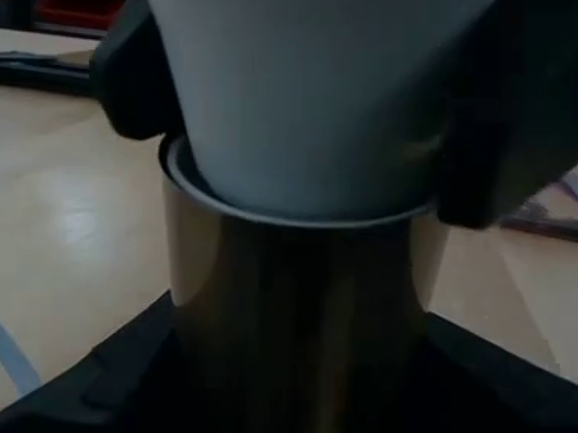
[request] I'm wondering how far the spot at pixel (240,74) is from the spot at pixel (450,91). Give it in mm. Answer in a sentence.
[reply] From the spot at pixel (450,91) to the spot at pixel (240,74) it is 22 mm.
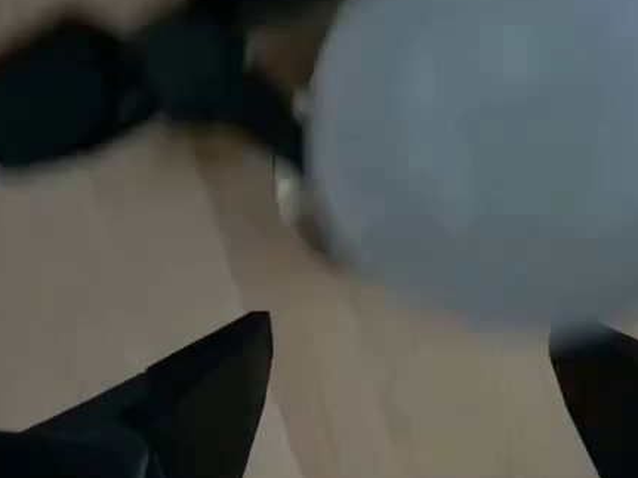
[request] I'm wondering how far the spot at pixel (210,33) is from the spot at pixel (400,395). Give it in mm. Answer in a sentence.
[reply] From the spot at pixel (400,395) to the spot at pixel (210,33) it is 158 mm.
